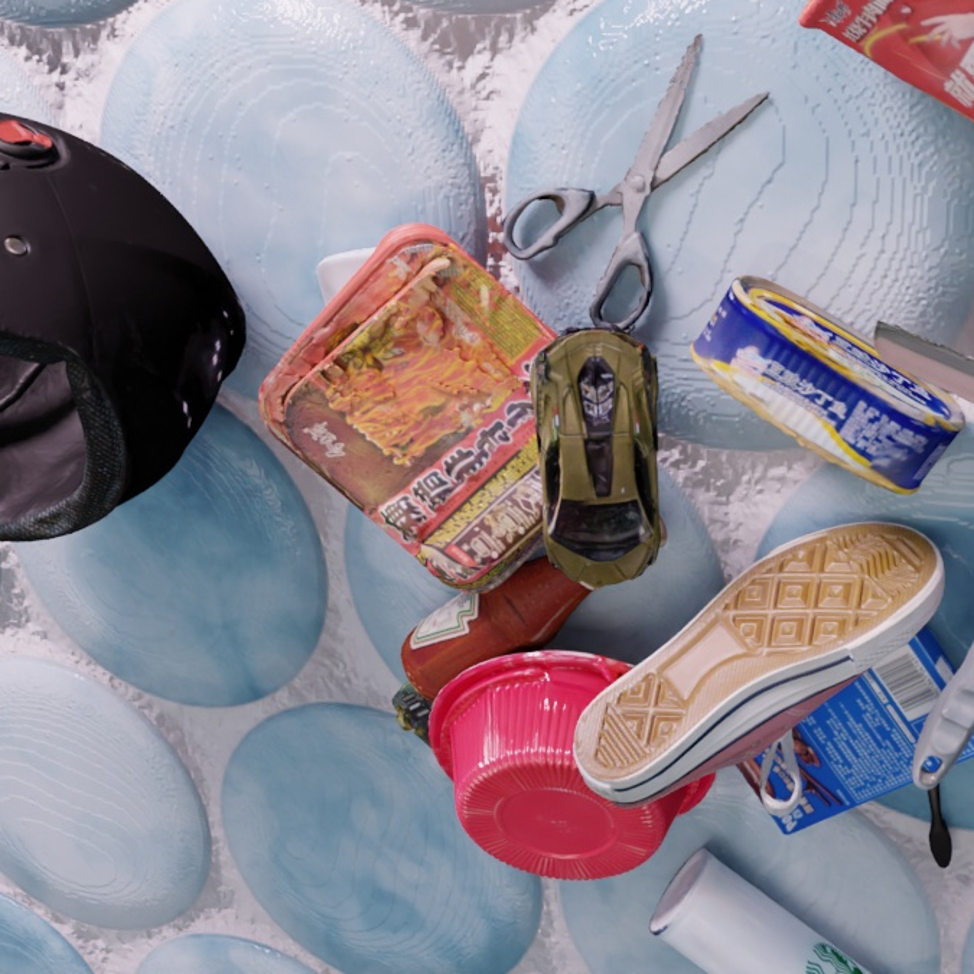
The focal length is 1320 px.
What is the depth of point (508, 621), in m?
0.817
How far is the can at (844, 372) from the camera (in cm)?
72.0
